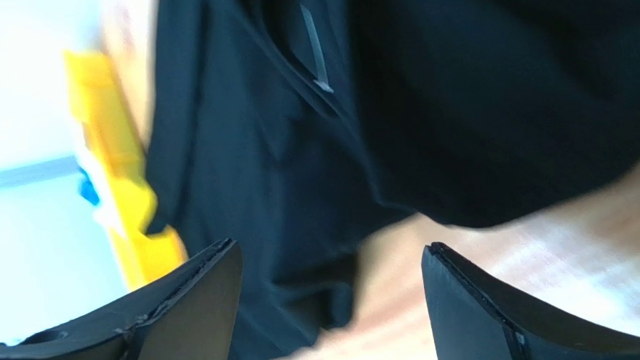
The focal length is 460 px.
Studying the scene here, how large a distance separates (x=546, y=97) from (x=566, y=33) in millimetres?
17

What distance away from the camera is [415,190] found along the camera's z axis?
0.16 meters

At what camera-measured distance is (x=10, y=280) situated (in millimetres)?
853

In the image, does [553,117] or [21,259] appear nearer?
[553,117]

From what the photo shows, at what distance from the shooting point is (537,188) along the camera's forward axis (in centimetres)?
13.5

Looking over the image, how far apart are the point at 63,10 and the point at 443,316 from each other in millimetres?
746

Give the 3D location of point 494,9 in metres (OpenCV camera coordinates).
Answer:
(0.049, -0.047, 0.129)

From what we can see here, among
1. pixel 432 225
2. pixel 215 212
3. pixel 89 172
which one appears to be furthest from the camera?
pixel 89 172

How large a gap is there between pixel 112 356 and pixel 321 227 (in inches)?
6.16

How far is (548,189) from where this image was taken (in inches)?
5.22

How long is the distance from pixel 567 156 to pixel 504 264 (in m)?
0.05

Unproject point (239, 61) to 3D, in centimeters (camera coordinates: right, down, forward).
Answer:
(-4.9, -7.2, 28.6)

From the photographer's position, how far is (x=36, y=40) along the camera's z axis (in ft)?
2.30

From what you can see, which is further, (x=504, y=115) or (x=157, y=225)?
(x=157, y=225)

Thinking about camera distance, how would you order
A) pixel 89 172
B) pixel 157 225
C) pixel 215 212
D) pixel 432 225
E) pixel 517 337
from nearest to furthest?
pixel 517 337 → pixel 432 225 → pixel 215 212 → pixel 157 225 → pixel 89 172

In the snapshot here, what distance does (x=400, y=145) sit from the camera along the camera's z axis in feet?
0.53

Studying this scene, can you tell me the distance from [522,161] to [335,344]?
0.20 meters

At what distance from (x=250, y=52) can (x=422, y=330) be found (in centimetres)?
17.6

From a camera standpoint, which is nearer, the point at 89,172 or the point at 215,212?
the point at 215,212

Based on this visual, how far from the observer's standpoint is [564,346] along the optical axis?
0.06m

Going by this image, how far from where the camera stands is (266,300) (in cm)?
36.7

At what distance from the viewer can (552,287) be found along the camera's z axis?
14.5 centimetres

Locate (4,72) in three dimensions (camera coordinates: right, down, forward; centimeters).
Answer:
(-48.6, -16.5, 72.3)
